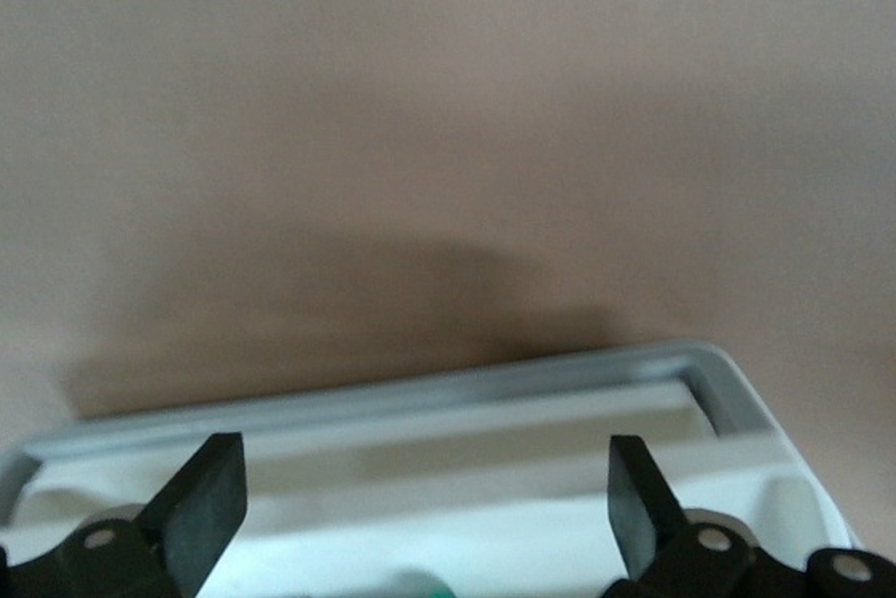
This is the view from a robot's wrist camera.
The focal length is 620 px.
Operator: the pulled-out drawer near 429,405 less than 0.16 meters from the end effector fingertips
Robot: Yep.
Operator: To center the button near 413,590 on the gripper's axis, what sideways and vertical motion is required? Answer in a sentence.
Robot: The in-plane displacement from the gripper axis to the button near 413,590 amounts to 0.3 inches to the left and 2.8 inches down.
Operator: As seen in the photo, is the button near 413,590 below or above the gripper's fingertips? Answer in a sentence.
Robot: The button near 413,590 appears below the gripper's fingertips in the photo.
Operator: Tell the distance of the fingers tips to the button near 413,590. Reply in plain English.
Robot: Straight-line range from the fingertips to the button near 413,590: 3.4 inches.
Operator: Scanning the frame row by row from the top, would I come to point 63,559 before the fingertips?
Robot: Nope.
